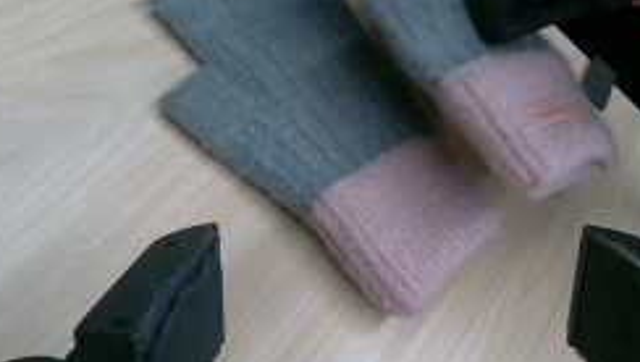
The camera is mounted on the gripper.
<question>Report the point-to-point distance between the point at (271,329) and the point at (546,64). Give it in centimetres.</question>
<answer>Approximately 15 cm.</answer>
<question>need distance the point at (45,213) to the point at (533,316)
Give it in centimetres.</question>
<answer>Approximately 19 cm.</answer>
<question>What's the range from the camera to the point at (518,53) in centimetres?</question>
<answer>Approximately 22 cm.</answer>
<question>How far is the point at (447,150) from where the picture was taken in centimetres?</question>
<answer>Approximately 24 cm.</answer>
<question>Which one's further back, the point at (386,140) or the point at (271,329)?</question>
<answer>The point at (386,140).</answer>
<question>Compute the depth of the point at (533,316) in camera coordinates. Give it in centimetres.</question>
<answer>Approximately 23 cm.</answer>
<question>Could you estimate how far the point at (546,64) is from the camera in centimetres?</question>
<answer>Approximately 22 cm.</answer>
<question>dist the point at (447,150) to the point at (386,140) in centimetres?</question>
<answer>Approximately 3 cm.</answer>
